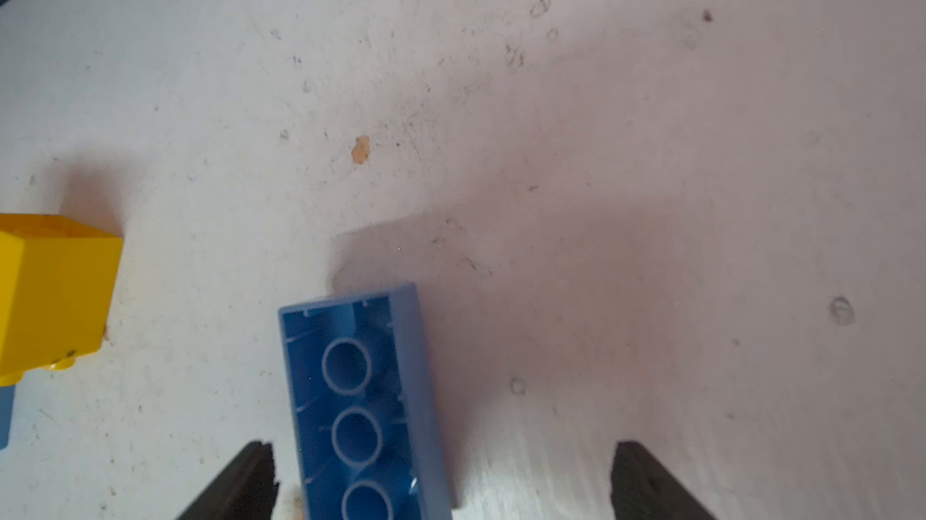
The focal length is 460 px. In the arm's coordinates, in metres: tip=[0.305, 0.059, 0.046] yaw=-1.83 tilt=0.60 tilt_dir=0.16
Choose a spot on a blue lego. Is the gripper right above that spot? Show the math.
Blue lego: pixel (378, 518)
Where the gripper would land: (464, 410)
Offset right in the picture ≈ -0.018 m
Offset up in the picture ≈ -0.019 m
Picture right, in the arm's axes = (cos(yaw), sin(yaw)) = (cos(-1.83), sin(-1.83)) = (-0.256, -0.967)
Picture up, in the arm's axes = (-sin(yaw), cos(yaw)) = (0.967, -0.256)
Move = offset right × picture right + offset up × picture up = -0.018 × (-0.256, -0.967) + (-0.019) × (0.967, -0.256) = (-0.014, 0.022) m
Target = tip + move = (0.305, 0.059) + (-0.014, 0.022) = (0.291, 0.081) m
Length of the move = √((-0.014)² + 0.022²) = 0.026 m
Lined up (within 0.02 m)? 0.026 ≥ 0.02, so no
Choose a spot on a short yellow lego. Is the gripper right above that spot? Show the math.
Short yellow lego: pixel (28, 271)
Where the gripper would land: (464, 410)
Offset right in the picture ≈ -0.121 m
Offset up in the picture ≈ 0.037 m
Picture right, in the arm's axes = (cos(yaw), sin(yaw)) = (cos(-1.83), sin(-1.83)) = (-0.256, -0.967)
Picture up, in the arm's axes = (-sin(yaw), cos(yaw)) = (0.967, -0.256)
Move = offset right × picture right + offset up × picture up = -0.121 × (-0.256, -0.967) + 0.037 × (0.967, -0.256) = (0.067, 0.108) m
Target = tip + move = (0.305, 0.059) + (0.067, 0.108) = (0.372, 0.167) m
Length of the move = √(0.067² + 0.108²) = 0.127 m
Lined up (within 0.02 m)? 0.127 ≥ 0.02, so no
